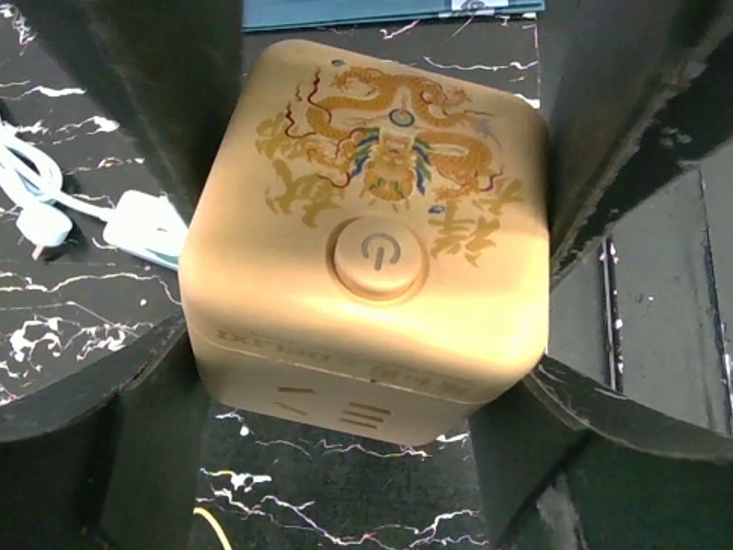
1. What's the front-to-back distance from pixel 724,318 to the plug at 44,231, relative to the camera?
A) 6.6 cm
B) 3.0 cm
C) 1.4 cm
A) 6.6 cm
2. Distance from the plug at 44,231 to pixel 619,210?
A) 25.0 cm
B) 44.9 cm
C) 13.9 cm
B) 44.9 cm
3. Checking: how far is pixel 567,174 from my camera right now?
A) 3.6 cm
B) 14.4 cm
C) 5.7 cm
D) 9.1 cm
D) 9.1 cm
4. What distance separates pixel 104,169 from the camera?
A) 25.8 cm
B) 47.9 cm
B) 47.9 cm
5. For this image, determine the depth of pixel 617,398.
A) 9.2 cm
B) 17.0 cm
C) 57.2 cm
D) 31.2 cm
A) 9.2 cm
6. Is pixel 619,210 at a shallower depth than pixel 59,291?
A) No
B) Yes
B) Yes
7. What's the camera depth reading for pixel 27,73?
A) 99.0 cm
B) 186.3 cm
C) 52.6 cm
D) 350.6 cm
C) 52.6 cm
